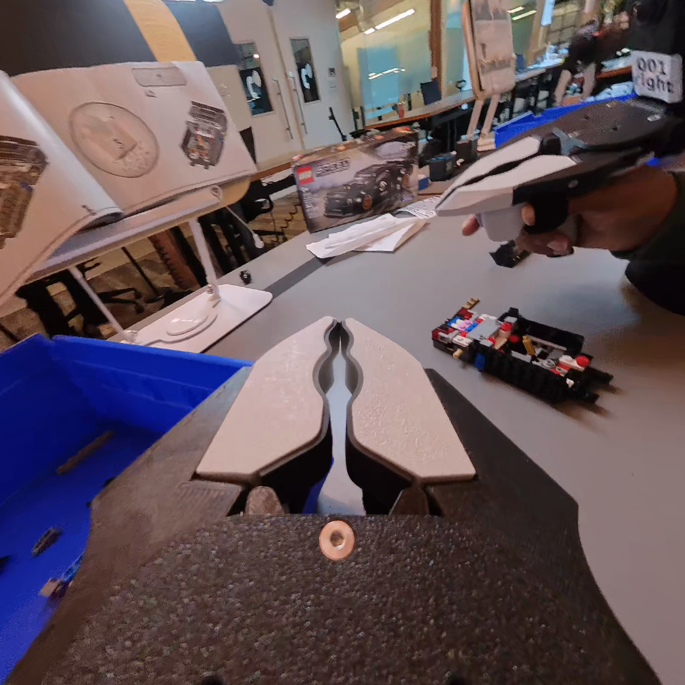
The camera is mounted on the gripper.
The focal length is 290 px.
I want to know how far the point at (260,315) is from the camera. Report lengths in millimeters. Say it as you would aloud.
Four hundred fourteen millimetres.
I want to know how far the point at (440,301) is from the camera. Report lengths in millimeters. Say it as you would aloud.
Three hundred forty-four millimetres.
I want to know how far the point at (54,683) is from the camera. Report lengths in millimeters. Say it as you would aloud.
Thirty-five millimetres.
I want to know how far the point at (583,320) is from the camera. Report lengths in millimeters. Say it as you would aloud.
Two hundred sixty-eight millimetres.
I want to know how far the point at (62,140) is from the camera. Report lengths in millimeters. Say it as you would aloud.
Two hundred sixty-seven millimetres.
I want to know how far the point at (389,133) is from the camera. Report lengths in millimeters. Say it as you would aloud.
Five hundred eighty millimetres.
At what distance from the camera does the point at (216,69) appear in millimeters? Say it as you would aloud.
Three thousand eight hundred sixty-nine millimetres.
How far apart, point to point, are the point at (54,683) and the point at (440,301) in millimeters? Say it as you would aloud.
Three hundred fifty-six millimetres.
